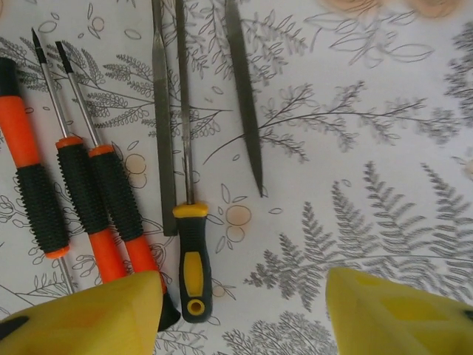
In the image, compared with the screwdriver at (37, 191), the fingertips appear lower.
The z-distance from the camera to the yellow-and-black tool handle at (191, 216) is 13.7 cm.
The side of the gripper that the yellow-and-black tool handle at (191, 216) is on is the left.
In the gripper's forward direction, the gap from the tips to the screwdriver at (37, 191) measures 4.7 cm.
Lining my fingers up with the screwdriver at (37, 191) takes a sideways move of 9.6 cm left.
